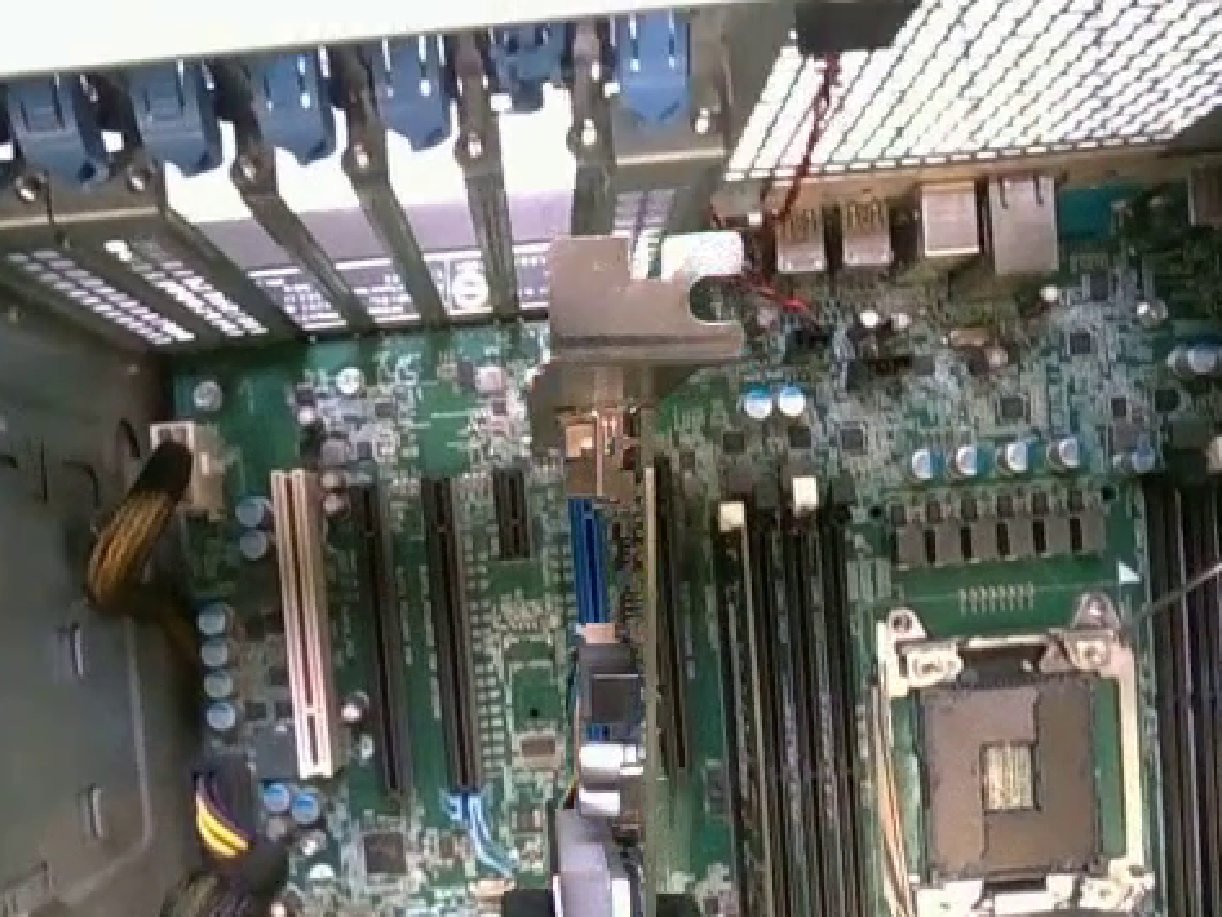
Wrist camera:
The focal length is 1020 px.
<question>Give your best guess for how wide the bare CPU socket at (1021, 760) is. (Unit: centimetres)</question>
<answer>Something like 5 centimetres.</answer>
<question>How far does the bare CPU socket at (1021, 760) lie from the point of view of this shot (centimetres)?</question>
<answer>It's roughly 29 centimetres from the lens.</answer>
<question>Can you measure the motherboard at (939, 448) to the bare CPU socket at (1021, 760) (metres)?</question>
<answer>That's roughly 0.09 metres.</answer>
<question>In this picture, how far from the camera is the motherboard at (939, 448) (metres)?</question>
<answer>0.29 metres from the camera.</answer>
